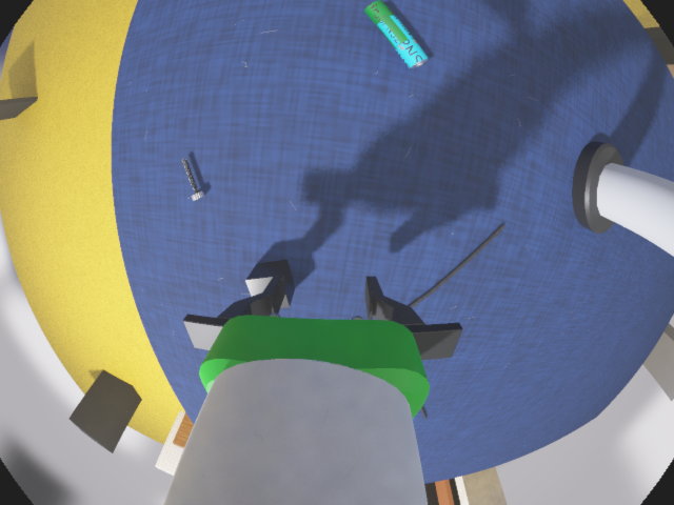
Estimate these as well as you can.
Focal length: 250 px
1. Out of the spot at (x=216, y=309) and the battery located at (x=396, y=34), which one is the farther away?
The spot at (x=216, y=309).
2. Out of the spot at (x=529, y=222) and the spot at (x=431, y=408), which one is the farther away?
The spot at (x=431, y=408).
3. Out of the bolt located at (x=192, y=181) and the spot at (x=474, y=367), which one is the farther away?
The spot at (x=474, y=367).
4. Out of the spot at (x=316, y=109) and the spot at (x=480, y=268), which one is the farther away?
The spot at (x=480, y=268).
